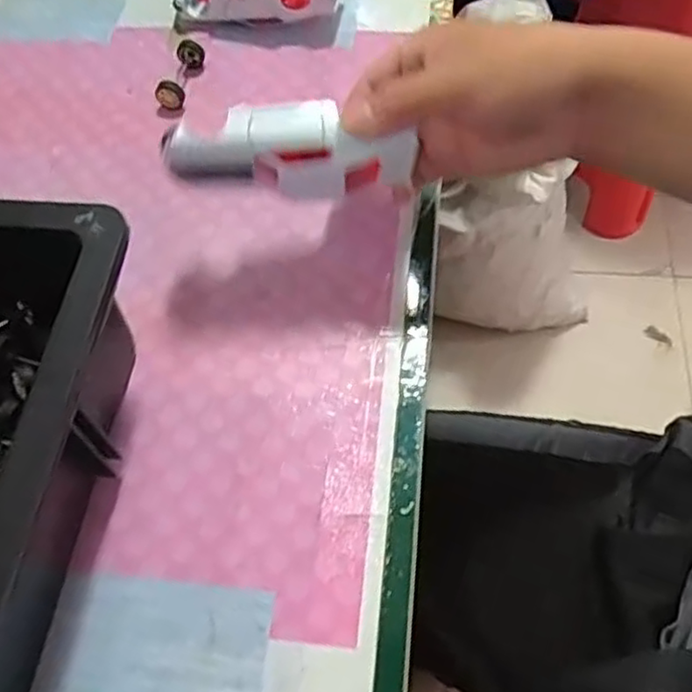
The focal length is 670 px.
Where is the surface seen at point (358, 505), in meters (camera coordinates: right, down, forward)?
(0.006, 0.079, 0.334)

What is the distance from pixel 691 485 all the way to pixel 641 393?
75.2 cm

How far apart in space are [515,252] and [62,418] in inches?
32.77

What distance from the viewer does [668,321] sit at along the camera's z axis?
3.901 feet

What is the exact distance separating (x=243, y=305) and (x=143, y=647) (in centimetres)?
18.7

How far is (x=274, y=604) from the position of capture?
1.028 feet

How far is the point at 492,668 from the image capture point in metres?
0.428

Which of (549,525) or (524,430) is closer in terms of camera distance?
(549,525)

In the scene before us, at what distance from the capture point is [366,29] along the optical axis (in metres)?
0.511

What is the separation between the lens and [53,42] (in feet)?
1.694

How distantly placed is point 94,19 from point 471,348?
2.588 feet

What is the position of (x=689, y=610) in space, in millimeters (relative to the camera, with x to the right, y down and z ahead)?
(197, 152, 386)

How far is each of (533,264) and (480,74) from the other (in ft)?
2.443

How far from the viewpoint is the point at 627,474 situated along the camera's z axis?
441mm

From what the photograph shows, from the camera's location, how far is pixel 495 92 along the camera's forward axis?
0.323 meters

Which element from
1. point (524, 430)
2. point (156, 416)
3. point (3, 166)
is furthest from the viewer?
point (524, 430)

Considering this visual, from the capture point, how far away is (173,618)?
31.2cm

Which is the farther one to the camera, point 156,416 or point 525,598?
point 525,598

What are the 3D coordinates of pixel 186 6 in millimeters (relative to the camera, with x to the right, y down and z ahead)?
(-123, -261, 519)

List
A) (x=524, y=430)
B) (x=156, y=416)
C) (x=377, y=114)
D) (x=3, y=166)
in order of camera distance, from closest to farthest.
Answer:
(x=377, y=114), (x=156, y=416), (x=3, y=166), (x=524, y=430)

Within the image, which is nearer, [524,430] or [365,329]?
[365,329]

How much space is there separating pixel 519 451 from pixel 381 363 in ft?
0.545

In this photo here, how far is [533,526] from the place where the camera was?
0.455 meters
